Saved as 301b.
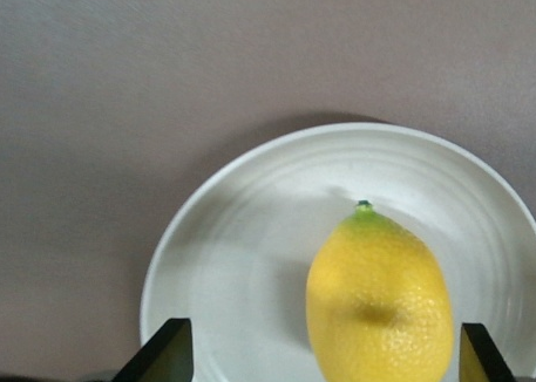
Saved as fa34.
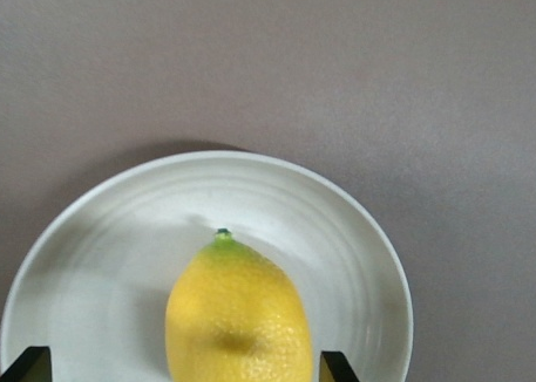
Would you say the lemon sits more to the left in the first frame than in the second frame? no
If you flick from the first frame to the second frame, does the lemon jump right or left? left
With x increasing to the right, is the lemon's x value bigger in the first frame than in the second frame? yes
